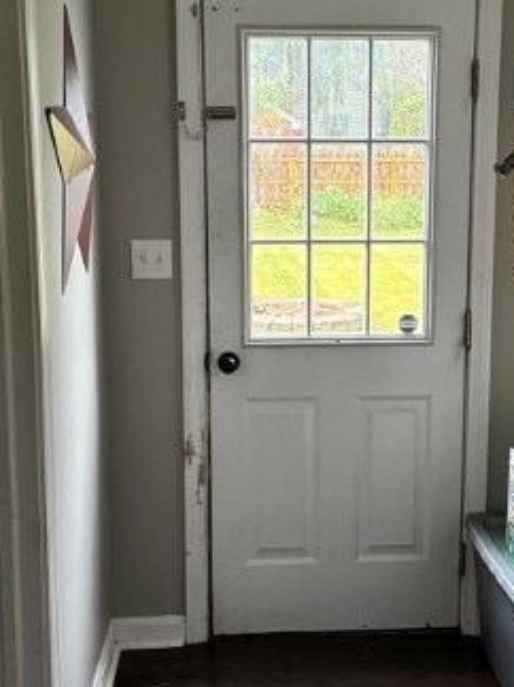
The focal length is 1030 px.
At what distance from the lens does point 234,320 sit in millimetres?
3106

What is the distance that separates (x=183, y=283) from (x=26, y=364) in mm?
1094

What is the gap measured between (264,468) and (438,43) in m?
1.38

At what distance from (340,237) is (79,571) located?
3.94 ft

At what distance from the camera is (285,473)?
10.5 ft

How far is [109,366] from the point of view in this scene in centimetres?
311

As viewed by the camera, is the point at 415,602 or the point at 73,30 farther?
the point at 415,602

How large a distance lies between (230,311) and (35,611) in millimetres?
1222

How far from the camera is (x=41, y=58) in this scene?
6.92ft

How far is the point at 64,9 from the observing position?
239 centimetres

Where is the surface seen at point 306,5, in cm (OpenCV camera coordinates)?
(15, -97, 292)

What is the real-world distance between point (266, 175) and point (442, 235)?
1.82 ft

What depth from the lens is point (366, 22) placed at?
293 cm

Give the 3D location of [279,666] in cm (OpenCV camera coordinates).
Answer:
(7, 97, 313)

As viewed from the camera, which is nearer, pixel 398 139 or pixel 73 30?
pixel 73 30

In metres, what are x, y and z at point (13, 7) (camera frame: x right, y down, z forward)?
(-0.44, -0.61, 1.89)

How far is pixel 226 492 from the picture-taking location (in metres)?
3.20

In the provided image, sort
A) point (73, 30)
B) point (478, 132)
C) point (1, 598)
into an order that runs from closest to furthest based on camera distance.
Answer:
point (1, 598) → point (73, 30) → point (478, 132)

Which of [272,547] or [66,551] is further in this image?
[272,547]

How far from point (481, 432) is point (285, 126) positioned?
1.11m

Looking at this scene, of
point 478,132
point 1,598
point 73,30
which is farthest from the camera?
point 478,132

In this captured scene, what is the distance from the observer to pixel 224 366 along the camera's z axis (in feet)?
10.2

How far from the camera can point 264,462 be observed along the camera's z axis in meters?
3.20
